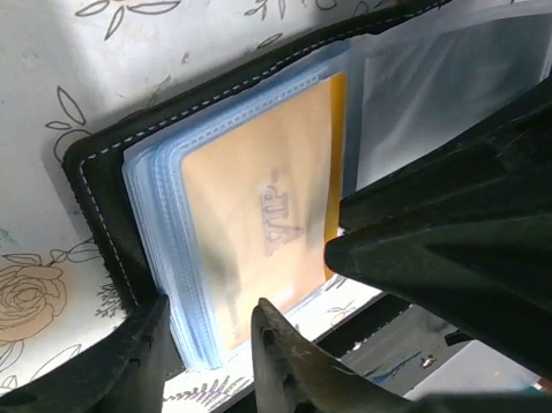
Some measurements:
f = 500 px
Query: Which half of the photo, left or right, would you crop off to keep the wallet near (105, 181)?
Result: Right
Query: After mirroring the image horizontally, which of the two has the smaller x coordinate, the wallet near (105, 181) or the card near (260, 210)?
Result: The card
